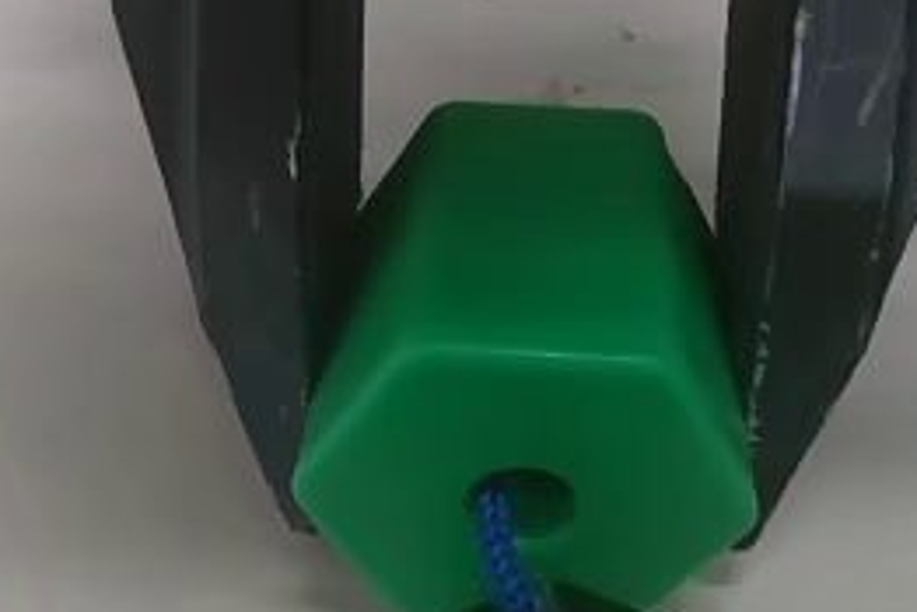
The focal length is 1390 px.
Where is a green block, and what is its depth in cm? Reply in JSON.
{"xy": [533, 344], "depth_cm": 8.6}
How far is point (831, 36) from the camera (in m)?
0.088
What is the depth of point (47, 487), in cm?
11.4
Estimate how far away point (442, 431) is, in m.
0.090
